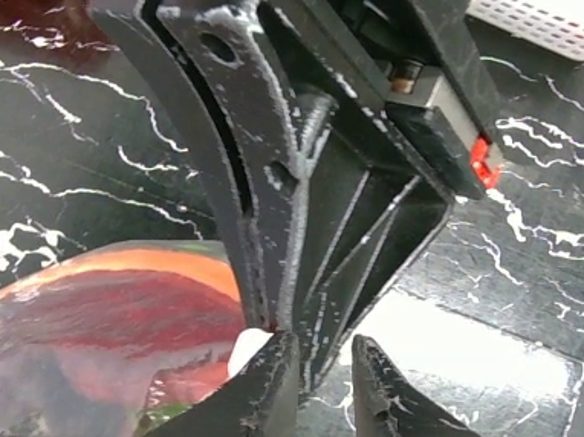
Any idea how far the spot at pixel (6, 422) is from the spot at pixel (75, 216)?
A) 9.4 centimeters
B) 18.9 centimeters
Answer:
B)
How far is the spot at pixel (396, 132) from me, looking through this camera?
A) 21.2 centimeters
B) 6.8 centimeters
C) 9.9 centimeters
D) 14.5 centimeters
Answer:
D)
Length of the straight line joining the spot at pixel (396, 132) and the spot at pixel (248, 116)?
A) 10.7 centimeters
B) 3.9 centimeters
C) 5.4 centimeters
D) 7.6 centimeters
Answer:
B)
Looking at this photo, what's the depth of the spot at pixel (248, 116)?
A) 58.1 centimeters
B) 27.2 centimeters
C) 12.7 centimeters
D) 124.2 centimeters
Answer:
C)
